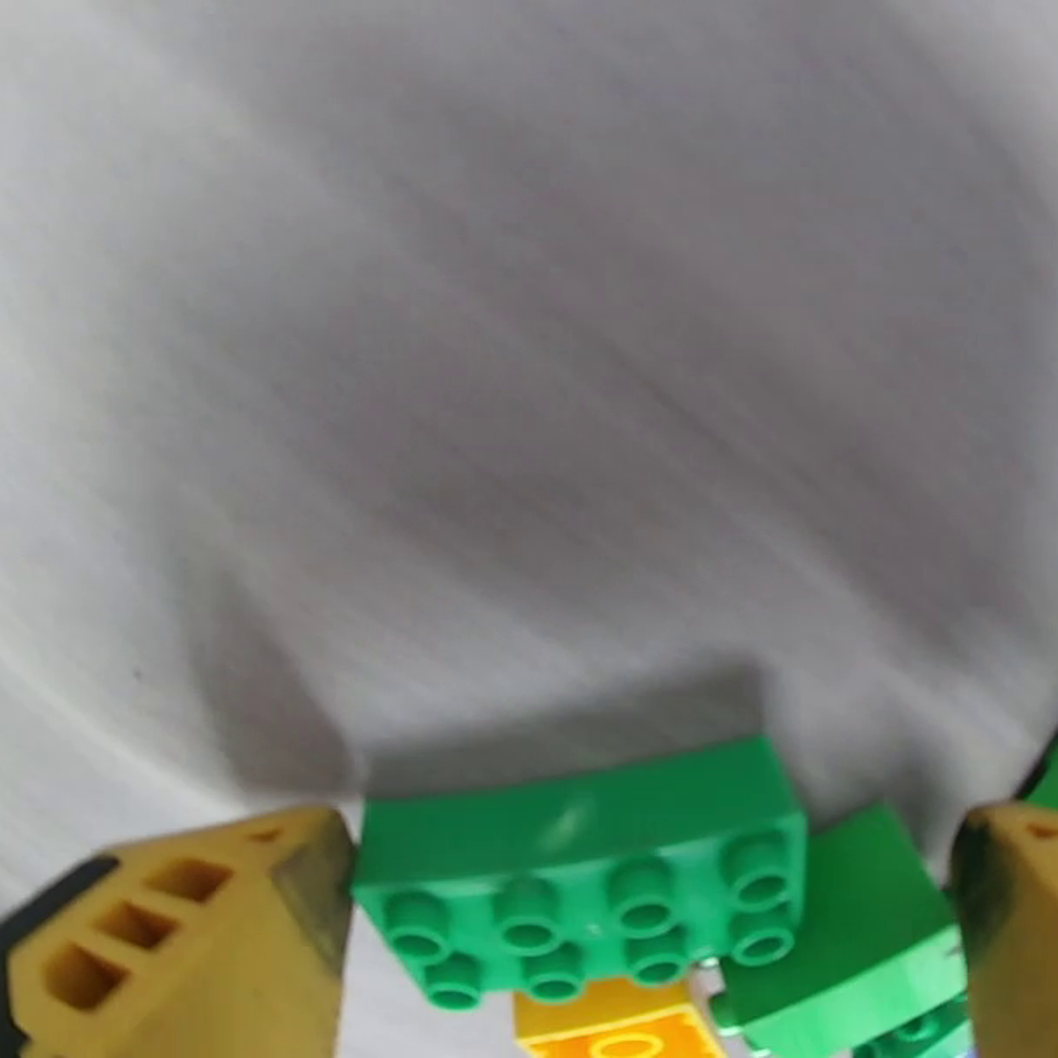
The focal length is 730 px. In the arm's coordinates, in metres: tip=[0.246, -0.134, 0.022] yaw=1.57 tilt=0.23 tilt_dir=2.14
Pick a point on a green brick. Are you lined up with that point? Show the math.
Green brick: pixel (580, 872)
Going straight down, the gripper lands at: (656, 861)
Offset right in the picture ≈ -0.011 m
Offset up in the picture ≈ 0.002 m
Picture right, in the arm's axes = (cos(yaw), sin(yaw)) = (cos(1.57), sin(1.57)) = (0.001, 1.000)
Picture up, in the arm's axes = (-sin(yaw), cos(yaw)) = (-1.000, 0.001)
Move = offset right * picture right + offset up * picture up = -0.011 * (0.001, 1.000) + 0.002 * (-1.000, 0.001) = (-0.002, -0.011) m
New position = tip + move = (0.246, -0.134) + (-0.002, -0.011) = (0.244, -0.145) m
Distance to move = sqrt((-0.002)^2 + (-0.011)^2) = 0.011 m
Lined up (within 0.02 m)? 0.011 < 0.02, so yes
